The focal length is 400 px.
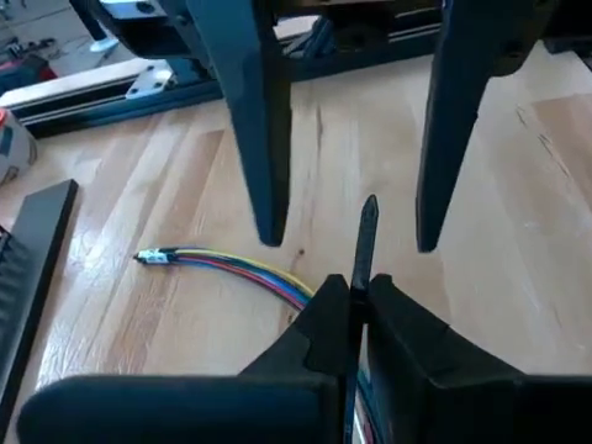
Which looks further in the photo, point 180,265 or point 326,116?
point 326,116

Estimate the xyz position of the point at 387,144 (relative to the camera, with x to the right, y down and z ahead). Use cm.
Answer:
(7.3, -6.1, 31.1)

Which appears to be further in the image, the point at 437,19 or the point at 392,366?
the point at 437,19

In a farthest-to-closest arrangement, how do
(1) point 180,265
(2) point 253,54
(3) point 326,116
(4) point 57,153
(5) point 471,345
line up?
(4) point 57,153, (3) point 326,116, (1) point 180,265, (2) point 253,54, (5) point 471,345

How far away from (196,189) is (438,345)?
0.30 meters

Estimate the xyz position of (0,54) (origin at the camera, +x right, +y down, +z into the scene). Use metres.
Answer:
(-2.211, -1.254, 3.112)

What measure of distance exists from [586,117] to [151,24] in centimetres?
28.9

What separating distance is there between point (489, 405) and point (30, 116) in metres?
0.63

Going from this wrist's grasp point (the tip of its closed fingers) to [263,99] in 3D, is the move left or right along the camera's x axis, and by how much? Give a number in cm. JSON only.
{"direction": "left", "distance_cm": 2.5}

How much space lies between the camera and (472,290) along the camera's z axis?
0.21 meters

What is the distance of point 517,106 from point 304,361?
0.31m

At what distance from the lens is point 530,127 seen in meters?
0.28

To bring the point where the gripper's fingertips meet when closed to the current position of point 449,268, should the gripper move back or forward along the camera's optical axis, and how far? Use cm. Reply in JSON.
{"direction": "forward", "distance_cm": 11.4}

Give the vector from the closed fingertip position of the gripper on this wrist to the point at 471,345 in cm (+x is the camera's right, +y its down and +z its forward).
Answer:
(1.3, 0.1, -4.3)

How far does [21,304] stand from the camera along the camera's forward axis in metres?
0.30

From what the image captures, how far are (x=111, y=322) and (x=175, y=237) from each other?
0.07 m

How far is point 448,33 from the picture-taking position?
0.10 meters

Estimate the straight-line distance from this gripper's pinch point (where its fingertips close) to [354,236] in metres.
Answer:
0.15

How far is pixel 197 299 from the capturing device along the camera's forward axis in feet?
0.86

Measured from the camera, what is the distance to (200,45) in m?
0.11

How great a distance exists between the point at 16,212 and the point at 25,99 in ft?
0.87

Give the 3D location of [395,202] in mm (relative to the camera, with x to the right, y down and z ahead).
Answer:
(68, -13, 268)

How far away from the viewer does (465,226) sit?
0.24m

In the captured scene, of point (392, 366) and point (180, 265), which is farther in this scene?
point (180, 265)

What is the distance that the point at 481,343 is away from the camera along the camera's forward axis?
189 mm

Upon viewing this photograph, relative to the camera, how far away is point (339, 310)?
3.23 inches

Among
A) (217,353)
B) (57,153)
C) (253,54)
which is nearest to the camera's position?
(253,54)
